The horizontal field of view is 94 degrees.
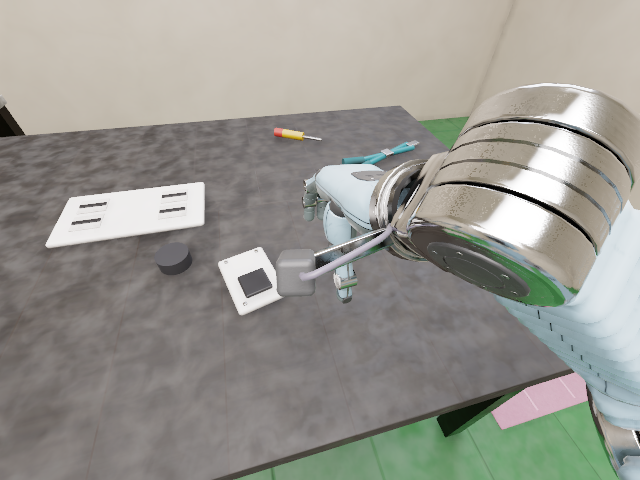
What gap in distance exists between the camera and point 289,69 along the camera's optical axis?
225.5cm

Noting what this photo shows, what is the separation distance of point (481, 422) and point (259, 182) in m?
1.12

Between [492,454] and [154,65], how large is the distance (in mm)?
2750

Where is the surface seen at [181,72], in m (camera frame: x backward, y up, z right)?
(-2.092, 1.174, -0.971)

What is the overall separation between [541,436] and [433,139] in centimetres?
109.2

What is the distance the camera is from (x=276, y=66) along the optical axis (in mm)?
2218

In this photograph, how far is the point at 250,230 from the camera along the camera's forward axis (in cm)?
64.8

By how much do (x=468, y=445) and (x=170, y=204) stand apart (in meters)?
1.20

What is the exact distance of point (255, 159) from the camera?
0.85 meters

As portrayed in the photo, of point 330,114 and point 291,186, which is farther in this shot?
point 330,114

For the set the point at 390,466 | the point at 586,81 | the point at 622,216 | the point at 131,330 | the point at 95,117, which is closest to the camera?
the point at 622,216

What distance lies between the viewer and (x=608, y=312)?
0.397 feet

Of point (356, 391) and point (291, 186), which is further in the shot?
point (291, 186)

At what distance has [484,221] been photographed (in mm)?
98

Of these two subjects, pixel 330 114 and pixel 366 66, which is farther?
pixel 366 66

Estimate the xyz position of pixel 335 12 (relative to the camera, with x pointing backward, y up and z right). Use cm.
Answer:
(-207.9, 158.5, 10.8)

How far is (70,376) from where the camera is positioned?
426mm

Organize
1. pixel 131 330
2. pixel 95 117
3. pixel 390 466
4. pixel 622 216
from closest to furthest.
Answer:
1. pixel 622 216
2. pixel 131 330
3. pixel 390 466
4. pixel 95 117

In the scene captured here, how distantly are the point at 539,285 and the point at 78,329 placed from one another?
0.61 metres

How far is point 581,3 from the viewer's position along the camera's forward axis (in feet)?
6.21

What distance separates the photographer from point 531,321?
16.8 cm

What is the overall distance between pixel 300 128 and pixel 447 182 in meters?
0.96

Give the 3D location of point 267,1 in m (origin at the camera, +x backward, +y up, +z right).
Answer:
(-1.942, 1.552, -0.342)
